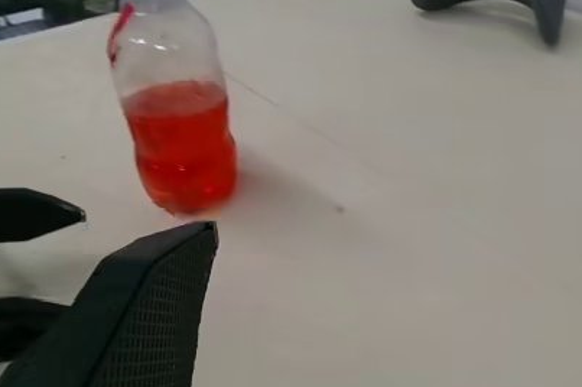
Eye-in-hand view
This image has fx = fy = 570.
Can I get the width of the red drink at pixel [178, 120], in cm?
Approx. 5.7 cm.
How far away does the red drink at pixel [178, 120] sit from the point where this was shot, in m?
Approx. 0.322 m.
